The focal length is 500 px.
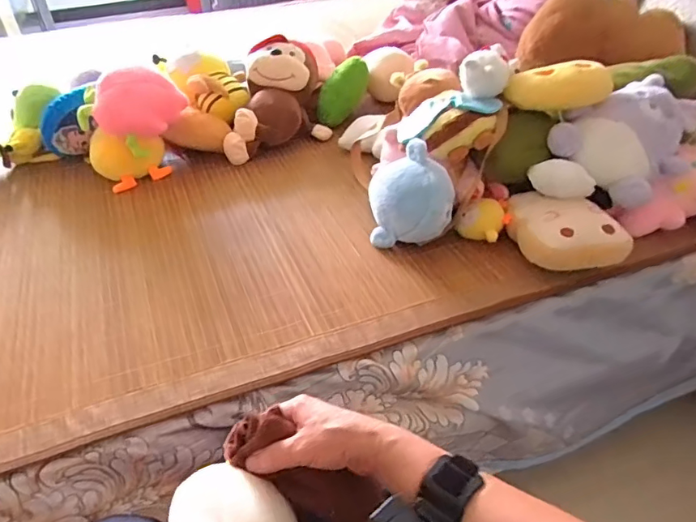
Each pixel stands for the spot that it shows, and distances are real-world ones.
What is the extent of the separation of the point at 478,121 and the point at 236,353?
53.6cm

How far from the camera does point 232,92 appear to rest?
112.7 cm

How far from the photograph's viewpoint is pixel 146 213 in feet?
3.041

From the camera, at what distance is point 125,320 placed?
716 millimetres

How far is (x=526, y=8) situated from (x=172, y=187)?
1052 millimetres

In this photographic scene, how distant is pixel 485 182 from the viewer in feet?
3.034

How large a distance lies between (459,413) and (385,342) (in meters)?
0.162

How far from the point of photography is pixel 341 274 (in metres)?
0.808

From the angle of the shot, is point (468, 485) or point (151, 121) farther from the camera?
point (151, 121)

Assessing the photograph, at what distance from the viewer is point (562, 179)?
2.689ft

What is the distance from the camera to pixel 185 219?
2.991 feet

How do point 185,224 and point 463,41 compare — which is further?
point 463,41

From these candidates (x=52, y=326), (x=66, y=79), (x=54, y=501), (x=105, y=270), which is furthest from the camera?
(x=66, y=79)

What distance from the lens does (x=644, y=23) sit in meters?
1.071

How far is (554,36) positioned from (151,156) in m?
0.918

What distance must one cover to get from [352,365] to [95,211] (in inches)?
23.79

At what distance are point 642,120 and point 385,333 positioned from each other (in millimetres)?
541

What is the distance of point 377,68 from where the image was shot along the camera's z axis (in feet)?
3.991

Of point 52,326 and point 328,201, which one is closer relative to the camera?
point 52,326

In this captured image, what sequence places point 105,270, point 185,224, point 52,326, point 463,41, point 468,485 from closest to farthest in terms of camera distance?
point 468,485 → point 52,326 → point 105,270 → point 185,224 → point 463,41

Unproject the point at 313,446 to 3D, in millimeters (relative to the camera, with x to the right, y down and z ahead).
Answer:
(-30, 160, 428)

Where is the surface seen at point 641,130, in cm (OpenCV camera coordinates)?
(46.3, -20.8, 82.8)

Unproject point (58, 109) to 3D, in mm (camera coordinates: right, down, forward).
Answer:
(-591, -309, 976)
